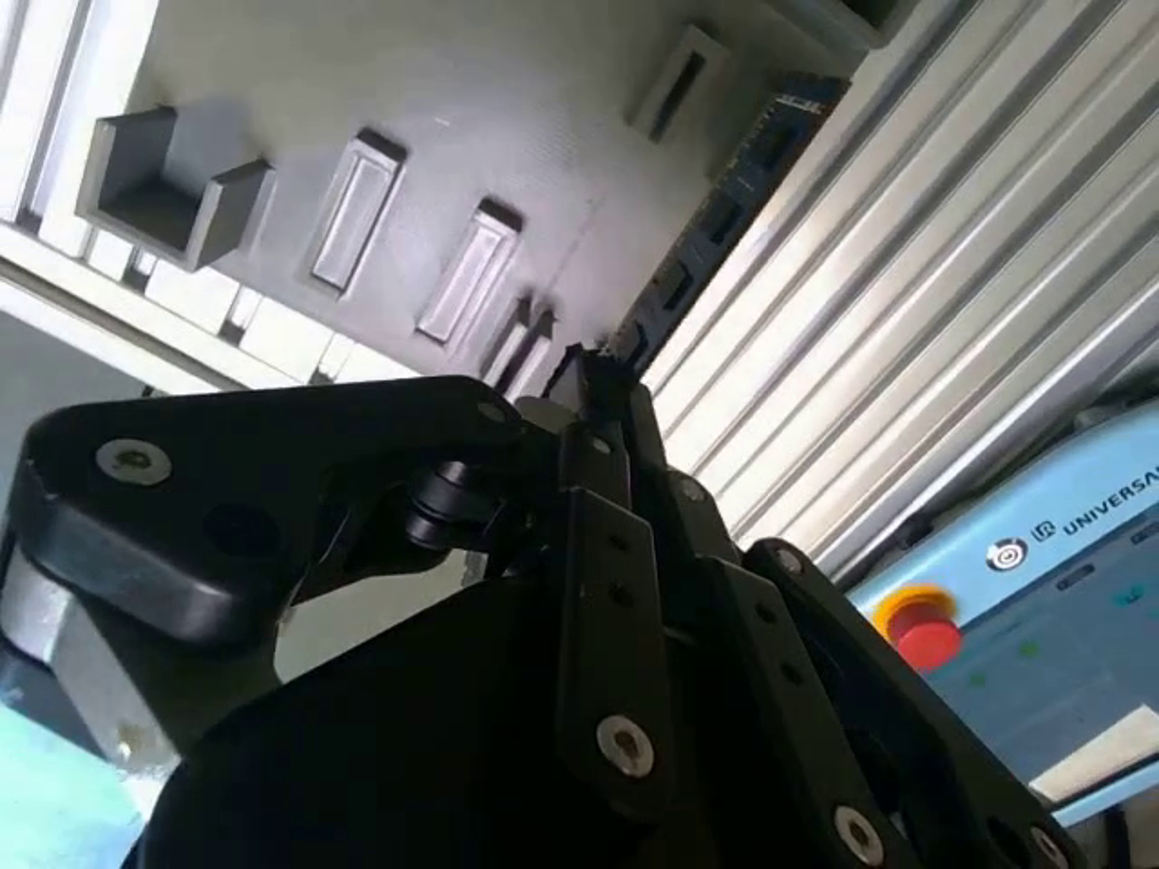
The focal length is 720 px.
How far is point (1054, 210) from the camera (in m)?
0.270
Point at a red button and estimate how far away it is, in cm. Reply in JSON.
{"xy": [924, 632], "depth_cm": 30.7}
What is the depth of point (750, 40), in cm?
23.6
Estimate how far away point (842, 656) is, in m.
0.099
